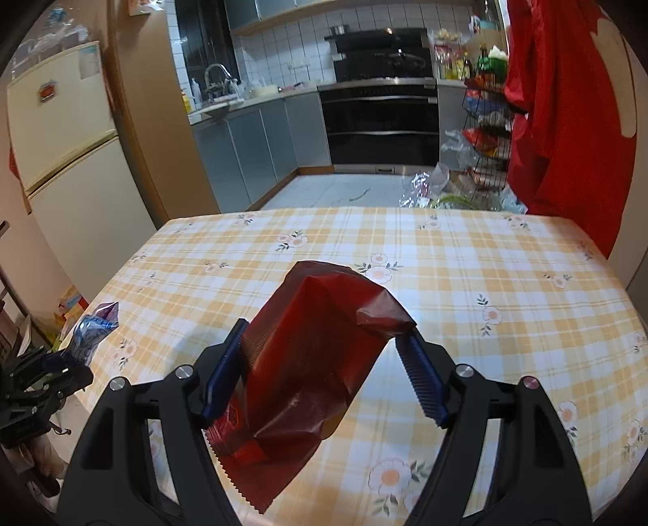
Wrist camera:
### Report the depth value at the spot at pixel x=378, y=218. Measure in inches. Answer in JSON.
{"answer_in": 19.2}

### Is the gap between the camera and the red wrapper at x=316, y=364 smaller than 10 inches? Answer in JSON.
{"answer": true}

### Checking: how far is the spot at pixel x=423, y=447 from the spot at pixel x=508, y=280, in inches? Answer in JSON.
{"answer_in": 10.7}

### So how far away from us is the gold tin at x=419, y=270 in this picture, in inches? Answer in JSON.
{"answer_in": null}

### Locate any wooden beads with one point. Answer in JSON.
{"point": null}

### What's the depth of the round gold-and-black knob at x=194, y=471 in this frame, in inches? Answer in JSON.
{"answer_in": null}

